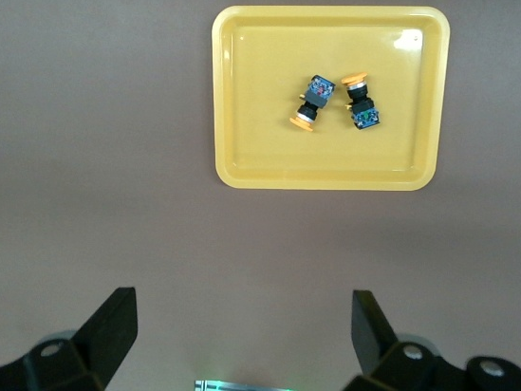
Q: Would you mind estimating how wide the yellow tray at (268, 48) is? Use millimeters.
A: 333 millimetres
